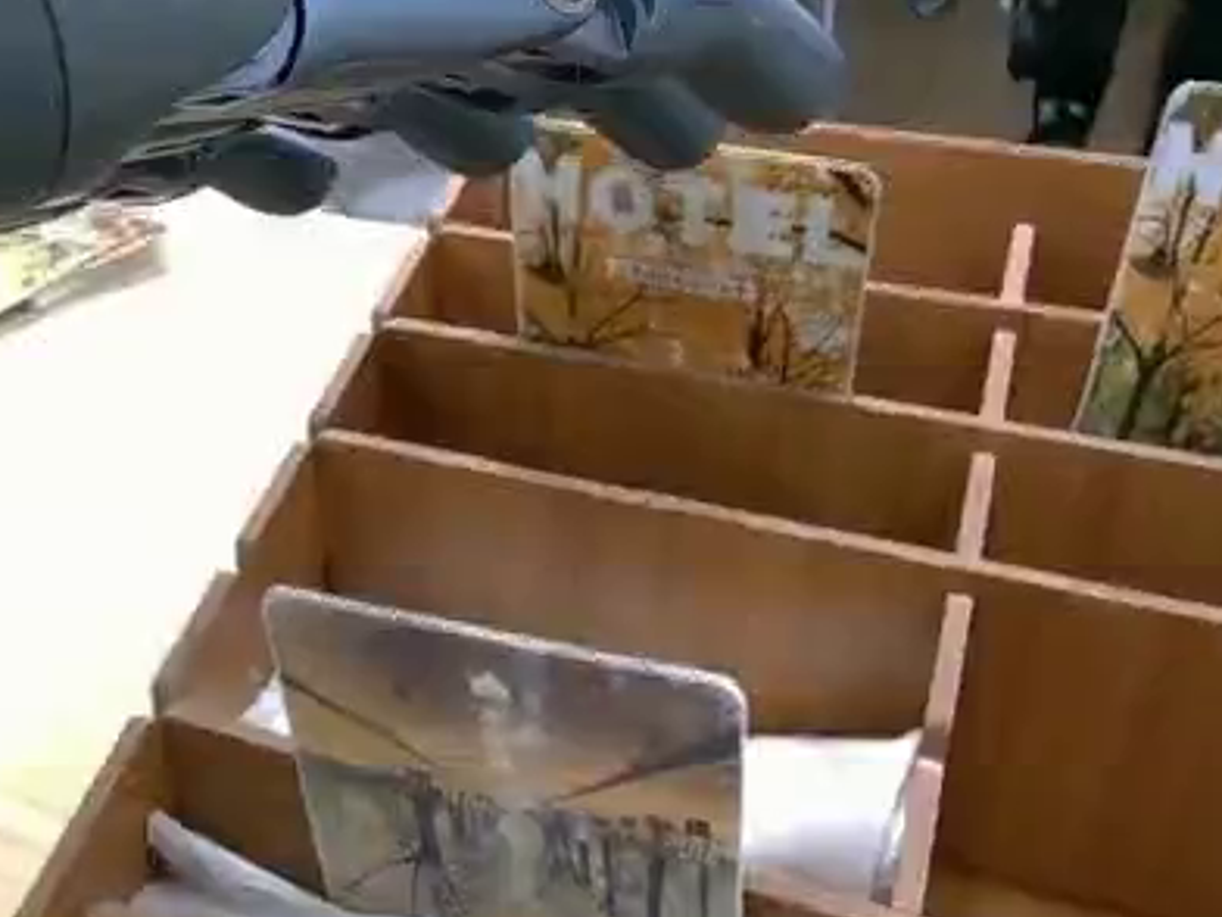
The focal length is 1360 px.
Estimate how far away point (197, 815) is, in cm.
18.6
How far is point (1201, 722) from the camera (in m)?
0.173
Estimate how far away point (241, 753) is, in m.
0.178
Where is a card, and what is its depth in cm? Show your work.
Location: (522, 768)
Opposite edges: (301, 774), (740, 864)
Apparent size = √((740 - 301)² + (864 - 774)²) = 448 px
Physical size ≈ 5.2 cm
Depth = focal length · physical size / apparent size = 1360 · 5.2 / 448 = 15.8 cm
